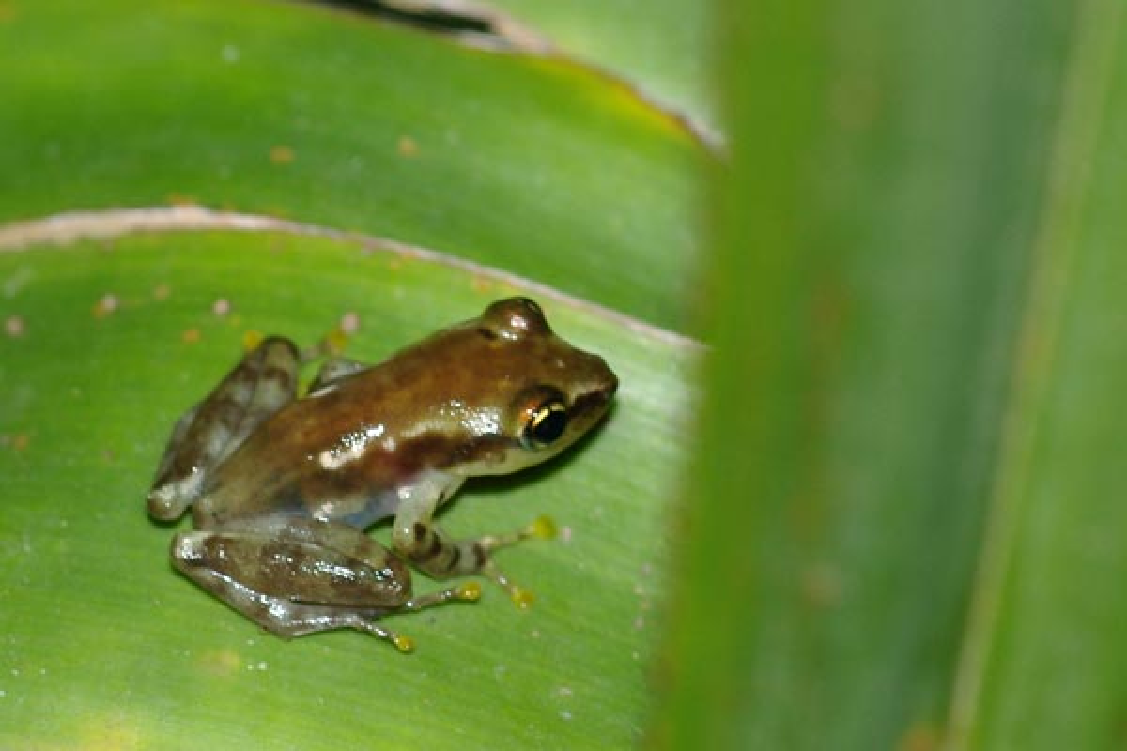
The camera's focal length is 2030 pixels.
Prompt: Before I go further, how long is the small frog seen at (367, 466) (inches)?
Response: Around 0.9in

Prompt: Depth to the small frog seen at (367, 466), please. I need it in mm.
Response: Around 96mm

